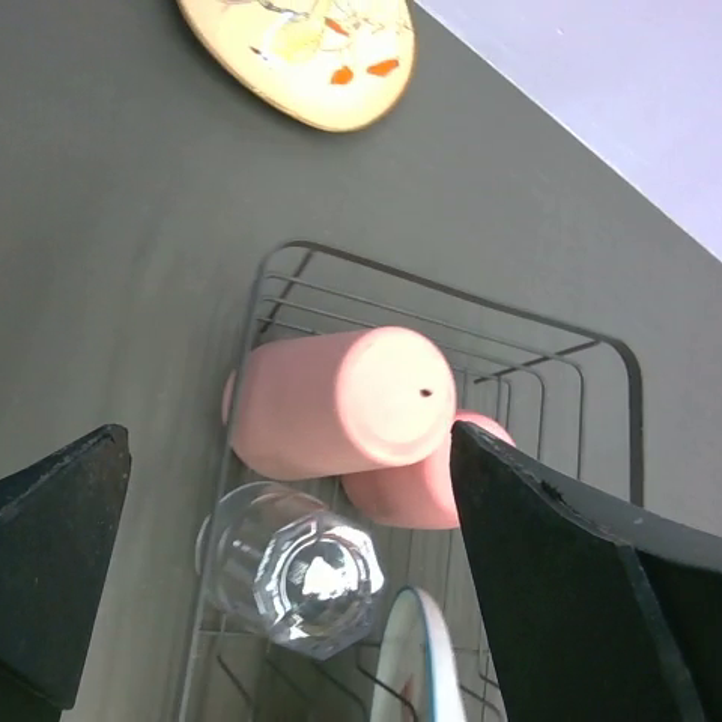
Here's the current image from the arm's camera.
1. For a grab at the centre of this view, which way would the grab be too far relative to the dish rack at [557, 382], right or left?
left
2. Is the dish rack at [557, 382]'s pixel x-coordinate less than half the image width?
no
